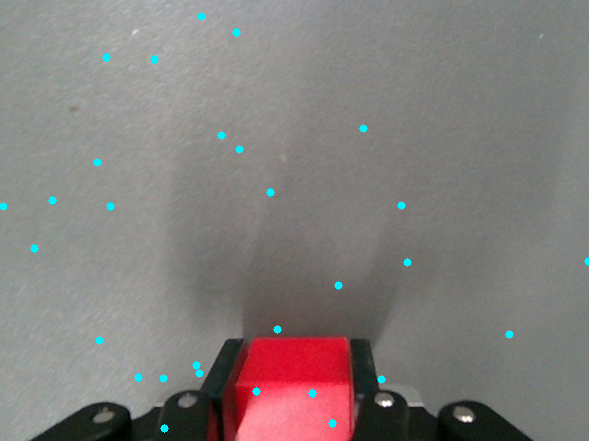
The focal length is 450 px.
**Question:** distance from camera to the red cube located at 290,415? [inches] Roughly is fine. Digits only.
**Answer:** 5

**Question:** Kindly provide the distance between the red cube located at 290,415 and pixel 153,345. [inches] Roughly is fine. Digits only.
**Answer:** 2

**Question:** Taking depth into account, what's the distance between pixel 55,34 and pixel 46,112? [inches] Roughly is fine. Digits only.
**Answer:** 1

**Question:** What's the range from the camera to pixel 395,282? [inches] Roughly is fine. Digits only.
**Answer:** 7

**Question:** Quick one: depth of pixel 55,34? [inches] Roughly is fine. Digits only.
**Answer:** 6

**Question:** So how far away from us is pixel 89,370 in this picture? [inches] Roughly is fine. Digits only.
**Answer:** 6

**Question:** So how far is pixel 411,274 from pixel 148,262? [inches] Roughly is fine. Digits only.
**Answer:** 4

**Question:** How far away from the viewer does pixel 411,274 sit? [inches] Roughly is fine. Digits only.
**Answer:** 7

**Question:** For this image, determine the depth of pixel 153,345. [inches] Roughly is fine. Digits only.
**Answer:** 7

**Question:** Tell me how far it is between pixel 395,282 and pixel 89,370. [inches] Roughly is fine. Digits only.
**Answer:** 5

